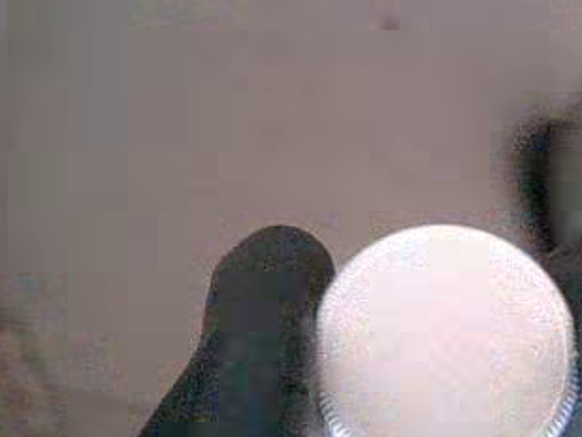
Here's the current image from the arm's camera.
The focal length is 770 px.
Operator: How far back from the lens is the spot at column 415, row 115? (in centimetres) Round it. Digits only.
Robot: 60
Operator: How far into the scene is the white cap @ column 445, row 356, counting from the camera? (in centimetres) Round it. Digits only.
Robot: 8
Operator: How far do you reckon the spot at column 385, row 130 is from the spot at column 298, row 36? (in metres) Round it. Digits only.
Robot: 0.10
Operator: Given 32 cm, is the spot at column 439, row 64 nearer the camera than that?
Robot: nope
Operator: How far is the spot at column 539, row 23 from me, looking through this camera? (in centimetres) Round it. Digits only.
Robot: 57
